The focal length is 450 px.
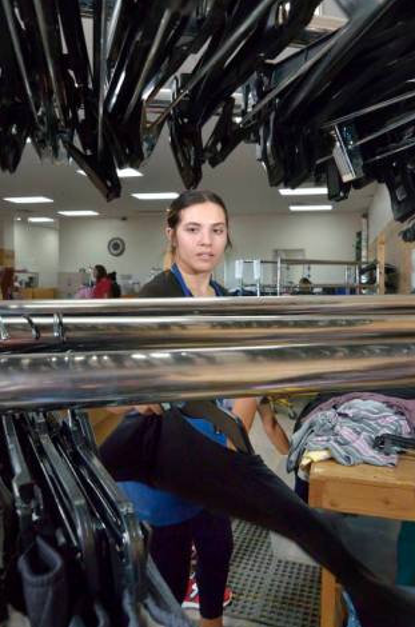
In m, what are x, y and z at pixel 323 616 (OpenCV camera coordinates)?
(0.32, 0.83, 1.21)

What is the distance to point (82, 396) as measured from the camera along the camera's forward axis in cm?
34

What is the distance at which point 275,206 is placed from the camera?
908 cm

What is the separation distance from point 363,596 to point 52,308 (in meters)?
0.57

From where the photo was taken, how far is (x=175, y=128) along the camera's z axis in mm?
657

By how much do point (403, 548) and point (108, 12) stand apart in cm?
185

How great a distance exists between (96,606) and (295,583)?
1972mm

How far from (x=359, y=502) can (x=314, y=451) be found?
0.20 m

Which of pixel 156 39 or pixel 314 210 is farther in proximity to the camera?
pixel 314 210

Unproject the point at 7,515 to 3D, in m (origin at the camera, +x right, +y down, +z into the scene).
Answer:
(-0.25, 0.25, 0.59)

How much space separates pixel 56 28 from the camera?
424 millimetres

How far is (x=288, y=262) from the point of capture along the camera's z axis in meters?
3.89

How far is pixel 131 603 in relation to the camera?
0.41 m

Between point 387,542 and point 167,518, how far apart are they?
2.68 feet

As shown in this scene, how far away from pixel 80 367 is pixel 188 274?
110 centimetres

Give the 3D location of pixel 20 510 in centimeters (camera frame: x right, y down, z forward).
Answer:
(-21, 22, 52)

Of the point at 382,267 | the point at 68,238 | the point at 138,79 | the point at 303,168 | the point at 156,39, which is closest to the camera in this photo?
the point at 156,39

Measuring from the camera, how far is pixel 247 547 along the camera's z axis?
2.36m

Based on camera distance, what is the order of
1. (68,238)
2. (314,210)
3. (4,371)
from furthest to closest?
(68,238)
(314,210)
(4,371)

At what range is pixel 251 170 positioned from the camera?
19.3 ft

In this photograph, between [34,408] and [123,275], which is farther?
[123,275]

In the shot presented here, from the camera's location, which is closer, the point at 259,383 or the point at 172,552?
the point at 259,383

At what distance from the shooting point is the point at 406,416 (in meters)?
1.57
